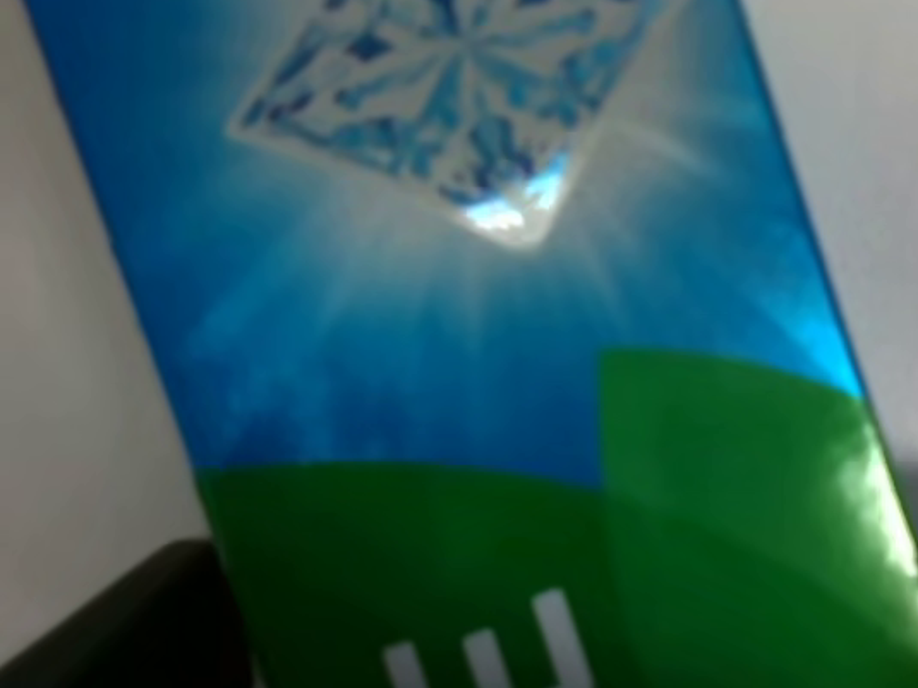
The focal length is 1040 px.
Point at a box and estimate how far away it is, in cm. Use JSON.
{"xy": [496, 342], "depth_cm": 8.4}
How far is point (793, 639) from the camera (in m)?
0.085
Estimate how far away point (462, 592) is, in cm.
8.3
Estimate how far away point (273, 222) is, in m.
0.083
